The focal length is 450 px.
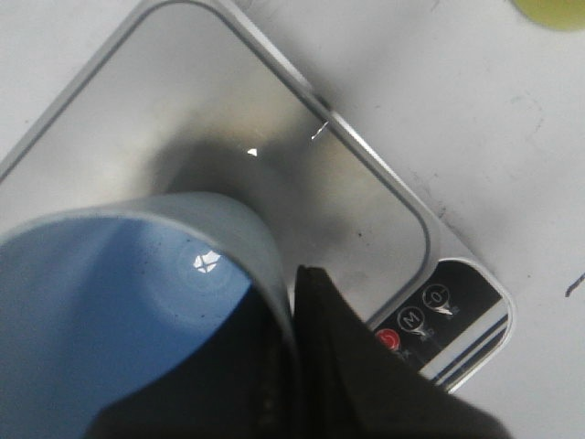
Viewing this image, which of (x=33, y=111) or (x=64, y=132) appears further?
(x=33, y=111)

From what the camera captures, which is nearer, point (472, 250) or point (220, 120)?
point (220, 120)

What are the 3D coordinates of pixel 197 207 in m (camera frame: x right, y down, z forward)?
(-0.031, 0.003, 0.148)

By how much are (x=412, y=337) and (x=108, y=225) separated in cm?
13.2

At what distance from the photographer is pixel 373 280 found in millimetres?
172

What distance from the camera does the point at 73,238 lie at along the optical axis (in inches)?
5.87

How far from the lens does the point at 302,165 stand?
0.535 feet

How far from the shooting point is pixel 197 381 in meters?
0.07

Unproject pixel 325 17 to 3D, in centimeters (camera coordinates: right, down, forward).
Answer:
(1.4, -7.6, 18.9)

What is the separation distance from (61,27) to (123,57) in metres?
0.06

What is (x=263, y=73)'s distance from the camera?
0.16 meters

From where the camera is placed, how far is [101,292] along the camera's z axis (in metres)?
0.16

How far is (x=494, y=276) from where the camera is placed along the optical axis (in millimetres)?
208

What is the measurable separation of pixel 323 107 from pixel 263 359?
4.14 inches

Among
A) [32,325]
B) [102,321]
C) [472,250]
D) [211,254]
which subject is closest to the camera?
[32,325]

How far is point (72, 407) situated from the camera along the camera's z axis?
0.13 metres

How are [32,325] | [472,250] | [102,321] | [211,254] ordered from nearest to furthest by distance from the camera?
[32,325] < [102,321] < [211,254] < [472,250]

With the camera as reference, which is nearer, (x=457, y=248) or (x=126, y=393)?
(x=126, y=393)

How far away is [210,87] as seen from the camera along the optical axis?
6.24 inches

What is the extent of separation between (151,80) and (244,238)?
6.8 centimetres

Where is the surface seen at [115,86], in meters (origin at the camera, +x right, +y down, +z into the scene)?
(-0.062, -0.039, 0.158)

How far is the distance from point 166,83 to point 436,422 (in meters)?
0.14
